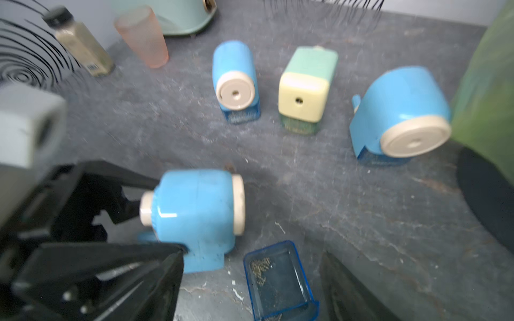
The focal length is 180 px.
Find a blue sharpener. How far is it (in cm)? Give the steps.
Position in the image: (234, 77)
Opposite edges: (213, 85), (256, 79)
Apparent size = √((256 - 213)² + (85 - 79)²) = 43 px
True size ≈ 5.3 cm
Distance = focal length · true size / apparent size = 180 · 5.3 / 43 = 22.2 cm
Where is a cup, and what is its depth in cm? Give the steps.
Position in the image: (136, 25)
Opposite edges: (130, 47), (160, 27)
Apparent size = √((160 - 130)² + (47 - 27)²) = 36 px
True size ≈ 6.7 cm
Distance = focal length · true size / apparent size = 180 · 6.7 / 36 = 33.5 cm
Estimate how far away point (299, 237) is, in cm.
19.2
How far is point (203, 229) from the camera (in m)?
0.134
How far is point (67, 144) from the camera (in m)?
0.312
